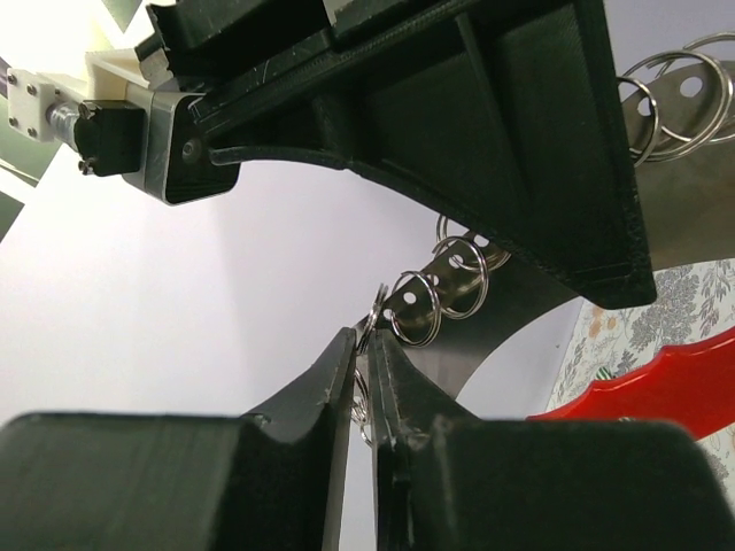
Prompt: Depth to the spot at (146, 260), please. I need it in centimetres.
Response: 72.7 centimetres

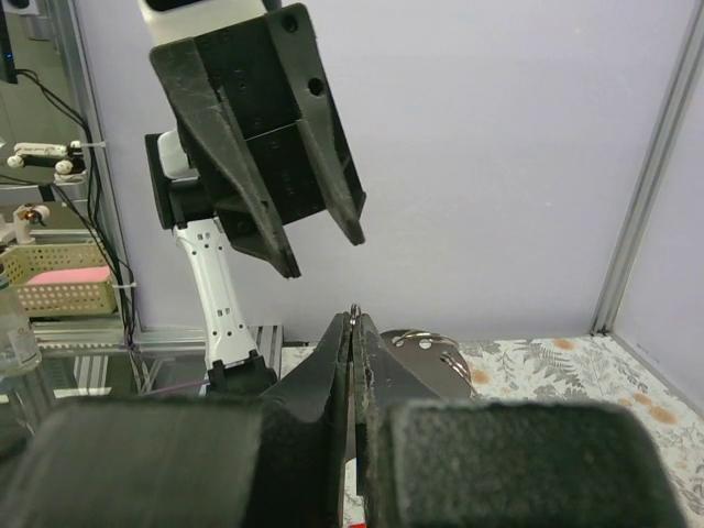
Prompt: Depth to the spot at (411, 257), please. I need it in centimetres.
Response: 87.5 centimetres

